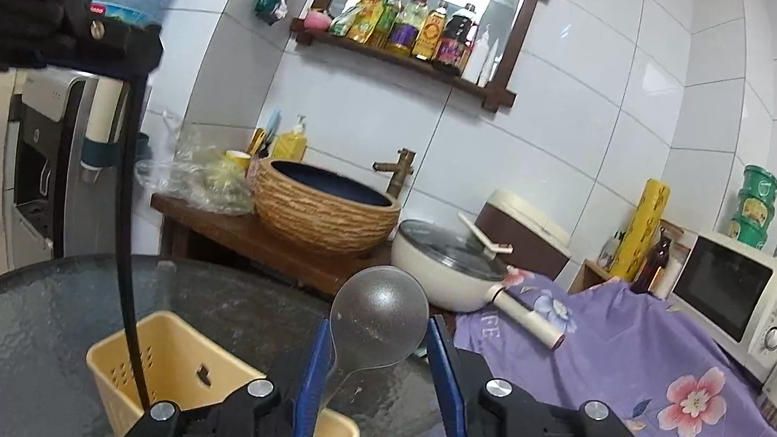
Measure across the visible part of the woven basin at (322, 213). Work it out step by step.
Physical size: about 33.7 cm
Opposite edges: (255, 187), (389, 233)
Size in pixels = sqrt((389 - 255)^2 + (233 - 187)^2) = 142 px
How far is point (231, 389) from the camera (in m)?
0.178
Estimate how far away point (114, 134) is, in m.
0.563
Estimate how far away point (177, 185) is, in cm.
73.6
